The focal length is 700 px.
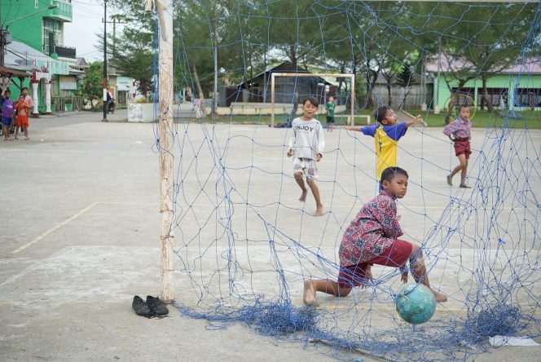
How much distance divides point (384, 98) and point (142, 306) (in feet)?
179

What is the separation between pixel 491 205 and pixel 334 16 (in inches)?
1223

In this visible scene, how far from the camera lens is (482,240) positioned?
306 inches

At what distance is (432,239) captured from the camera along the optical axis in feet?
26.7

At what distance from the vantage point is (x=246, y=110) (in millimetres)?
47750

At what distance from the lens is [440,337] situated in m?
4.88

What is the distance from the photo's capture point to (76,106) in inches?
2320

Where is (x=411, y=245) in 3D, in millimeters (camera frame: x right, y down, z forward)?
(1092, 494, 5422)

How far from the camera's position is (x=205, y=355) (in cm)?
452

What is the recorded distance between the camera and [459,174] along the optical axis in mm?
14969

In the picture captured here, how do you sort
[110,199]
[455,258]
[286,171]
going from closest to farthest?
[455,258], [110,199], [286,171]

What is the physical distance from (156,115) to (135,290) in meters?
1.49

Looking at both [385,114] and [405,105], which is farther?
[405,105]

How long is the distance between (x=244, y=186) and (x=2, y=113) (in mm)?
14460

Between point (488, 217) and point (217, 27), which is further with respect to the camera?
point (217, 27)

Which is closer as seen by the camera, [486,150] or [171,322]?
[171,322]

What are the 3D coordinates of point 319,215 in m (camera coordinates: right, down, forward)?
(0.67, 0.47, 9.59)

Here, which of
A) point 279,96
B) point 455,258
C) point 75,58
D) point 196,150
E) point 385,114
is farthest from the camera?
point 75,58

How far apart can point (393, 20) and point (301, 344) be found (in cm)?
3664

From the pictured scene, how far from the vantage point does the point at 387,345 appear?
470 centimetres

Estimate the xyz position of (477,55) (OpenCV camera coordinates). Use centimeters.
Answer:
(1223, -742, 4141)

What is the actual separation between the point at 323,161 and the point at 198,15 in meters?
19.7

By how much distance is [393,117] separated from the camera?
852 cm
